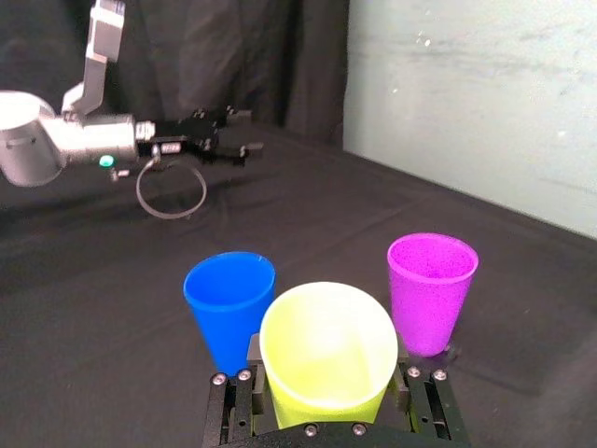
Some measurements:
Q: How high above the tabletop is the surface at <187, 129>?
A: 125 mm
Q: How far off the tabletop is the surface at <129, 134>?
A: 131 mm
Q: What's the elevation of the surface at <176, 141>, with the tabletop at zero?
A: 116 mm
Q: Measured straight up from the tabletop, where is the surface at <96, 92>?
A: 181 mm
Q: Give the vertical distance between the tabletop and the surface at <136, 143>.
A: 119 mm
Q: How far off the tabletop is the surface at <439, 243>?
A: 76 mm
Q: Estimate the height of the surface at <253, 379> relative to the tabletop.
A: 123 mm
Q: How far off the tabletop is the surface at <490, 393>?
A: 0 mm
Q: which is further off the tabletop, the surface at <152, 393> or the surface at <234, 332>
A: The surface at <234, 332>
